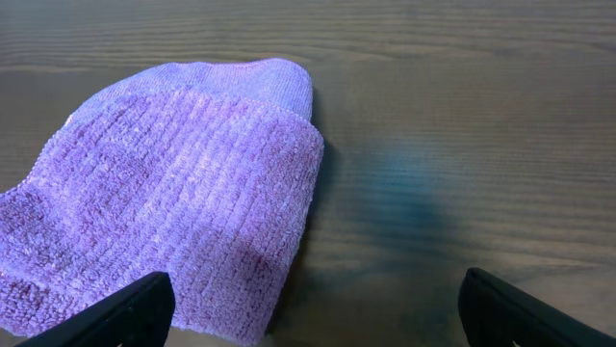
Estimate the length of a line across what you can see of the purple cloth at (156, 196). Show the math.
True size ~ 15.4 cm
Edge pixels: (8, 191), (308, 203)
Size in pixels = sqrt((308 - 8)**2 + (203 - 191)**2) = 300 px
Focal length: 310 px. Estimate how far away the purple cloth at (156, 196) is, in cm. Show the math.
Depth = focal length * true size / size in pixels = 310 * 15.4 / 300 = 15.9 cm
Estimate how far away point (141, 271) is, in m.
0.144
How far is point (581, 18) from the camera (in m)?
0.281
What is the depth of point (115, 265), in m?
0.146
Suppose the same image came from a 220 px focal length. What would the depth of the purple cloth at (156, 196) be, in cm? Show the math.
Depth = focal length * true size / size in pixels = 220 * 15.4 / 300 = 11.3 cm
